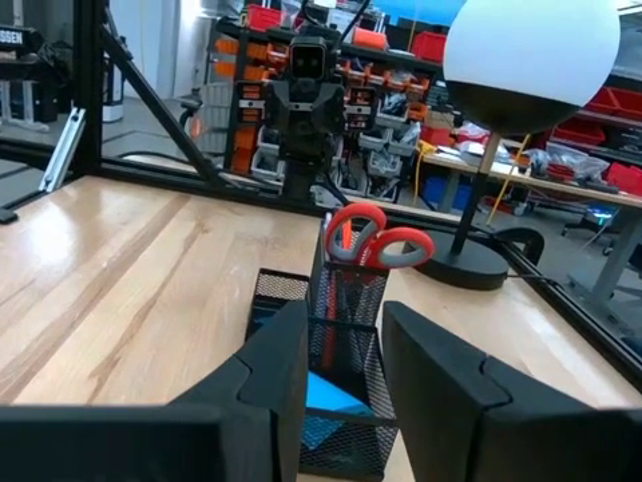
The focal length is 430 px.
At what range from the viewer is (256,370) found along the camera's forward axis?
6.8cm

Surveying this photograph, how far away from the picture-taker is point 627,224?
2.79 meters

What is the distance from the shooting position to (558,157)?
248.2 centimetres

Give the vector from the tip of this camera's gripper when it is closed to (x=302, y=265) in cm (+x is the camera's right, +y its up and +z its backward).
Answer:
(-2.9, -1.3, -44.7)

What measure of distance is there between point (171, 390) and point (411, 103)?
2.21 metres

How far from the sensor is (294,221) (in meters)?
0.70

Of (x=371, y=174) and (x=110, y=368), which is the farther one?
(x=371, y=174)

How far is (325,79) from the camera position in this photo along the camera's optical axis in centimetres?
59.9

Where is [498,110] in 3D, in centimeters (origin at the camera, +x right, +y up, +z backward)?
(21.3, 15.7, -53.1)

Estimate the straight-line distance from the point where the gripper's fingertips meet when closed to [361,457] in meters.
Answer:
0.20

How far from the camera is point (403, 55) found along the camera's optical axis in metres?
2.17

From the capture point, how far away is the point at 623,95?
12.086ft

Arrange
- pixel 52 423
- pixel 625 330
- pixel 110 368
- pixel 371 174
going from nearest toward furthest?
pixel 52 423, pixel 110 368, pixel 371 174, pixel 625 330

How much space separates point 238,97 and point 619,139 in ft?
10.63

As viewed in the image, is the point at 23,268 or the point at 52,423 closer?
the point at 52,423

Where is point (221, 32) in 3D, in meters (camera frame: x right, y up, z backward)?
(-0.596, 1.236, -2.532)

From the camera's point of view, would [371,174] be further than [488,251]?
Yes

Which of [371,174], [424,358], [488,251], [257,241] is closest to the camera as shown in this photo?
[424,358]

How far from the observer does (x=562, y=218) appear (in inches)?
176.87

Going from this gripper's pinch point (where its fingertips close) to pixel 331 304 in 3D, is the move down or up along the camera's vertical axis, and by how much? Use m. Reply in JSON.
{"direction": "down", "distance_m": 0.032}

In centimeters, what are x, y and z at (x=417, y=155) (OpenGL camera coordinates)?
(51.4, 45.5, -234.3)

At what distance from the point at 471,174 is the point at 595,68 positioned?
1.96 metres

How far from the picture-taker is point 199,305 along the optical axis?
41.8cm

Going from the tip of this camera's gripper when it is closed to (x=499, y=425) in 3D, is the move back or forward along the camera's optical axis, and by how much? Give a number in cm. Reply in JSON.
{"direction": "back", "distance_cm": 5.4}

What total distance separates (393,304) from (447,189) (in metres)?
2.68

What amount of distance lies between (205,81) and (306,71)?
9.116 ft

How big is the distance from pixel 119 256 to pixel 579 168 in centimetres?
269.4
